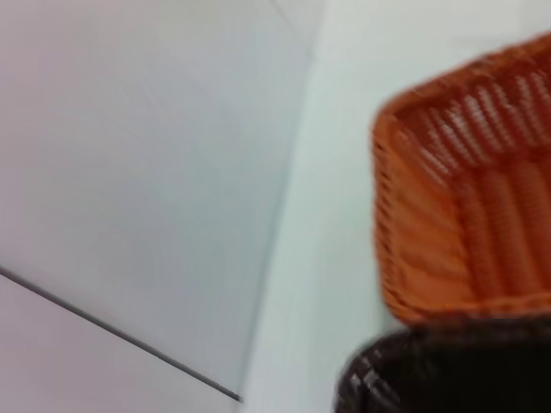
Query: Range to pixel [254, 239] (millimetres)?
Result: 596 mm
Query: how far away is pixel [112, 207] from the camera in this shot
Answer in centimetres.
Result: 44.9 cm
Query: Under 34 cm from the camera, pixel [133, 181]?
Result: no
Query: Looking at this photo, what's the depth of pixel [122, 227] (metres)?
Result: 0.454 m
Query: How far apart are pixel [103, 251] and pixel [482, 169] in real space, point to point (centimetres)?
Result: 34.1 cm
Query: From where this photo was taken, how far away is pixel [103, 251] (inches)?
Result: 17.2 in
